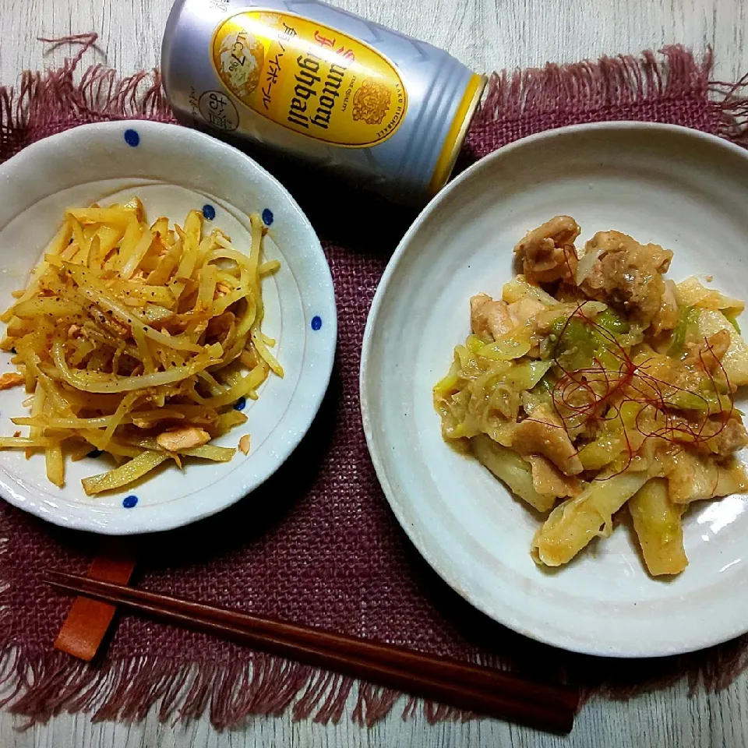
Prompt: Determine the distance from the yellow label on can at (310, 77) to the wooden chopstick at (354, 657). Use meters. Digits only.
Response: 0.237

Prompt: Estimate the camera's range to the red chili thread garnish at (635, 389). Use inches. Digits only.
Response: 15.2

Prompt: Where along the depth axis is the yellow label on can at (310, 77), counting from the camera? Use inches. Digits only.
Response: 15.1

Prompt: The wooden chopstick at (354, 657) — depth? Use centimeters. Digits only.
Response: 40.5

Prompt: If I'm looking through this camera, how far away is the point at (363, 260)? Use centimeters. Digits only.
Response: 43.2

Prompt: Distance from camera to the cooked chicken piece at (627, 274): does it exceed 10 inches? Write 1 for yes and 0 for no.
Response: 1

